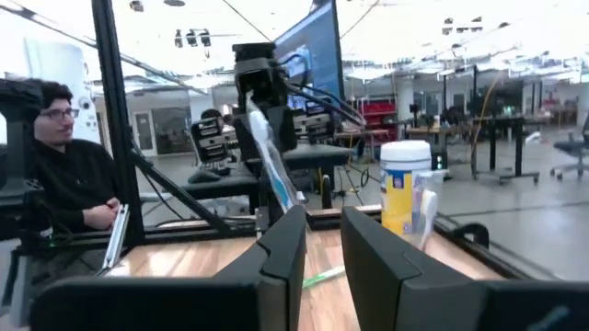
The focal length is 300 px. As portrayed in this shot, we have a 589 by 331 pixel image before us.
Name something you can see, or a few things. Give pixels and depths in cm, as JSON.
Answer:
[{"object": "person", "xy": [55, 175], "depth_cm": 113.6}]

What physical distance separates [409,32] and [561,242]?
152.23 inches

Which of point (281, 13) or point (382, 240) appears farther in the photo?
point (281, 13)

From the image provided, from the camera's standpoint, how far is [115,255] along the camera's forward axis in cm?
65.0

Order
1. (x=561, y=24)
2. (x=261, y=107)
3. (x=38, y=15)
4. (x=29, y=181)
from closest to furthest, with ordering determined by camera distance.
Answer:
1. (x=261, y=107)
2. (x=29, y=181)
3. (x=38, y=15)
4. (x=561, y=24)

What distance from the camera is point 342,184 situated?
15.054ft

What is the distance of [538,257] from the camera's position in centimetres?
227.6

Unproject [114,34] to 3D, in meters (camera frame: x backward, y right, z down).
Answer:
(-0.679, -0.412, -0.303)

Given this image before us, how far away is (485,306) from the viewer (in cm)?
3.7

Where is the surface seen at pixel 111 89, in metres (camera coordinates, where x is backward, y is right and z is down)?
(-0.682, -0.419, -0.178)

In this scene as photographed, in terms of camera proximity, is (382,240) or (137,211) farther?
(137,211)

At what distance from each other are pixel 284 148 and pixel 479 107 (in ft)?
17.33

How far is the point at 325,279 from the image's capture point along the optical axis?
525 mm

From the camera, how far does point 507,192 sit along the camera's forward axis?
152.94 inches

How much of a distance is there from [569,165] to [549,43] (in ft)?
6.19

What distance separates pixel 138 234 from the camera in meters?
0.74

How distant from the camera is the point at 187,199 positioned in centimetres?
73.0

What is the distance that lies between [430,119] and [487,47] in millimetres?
1410
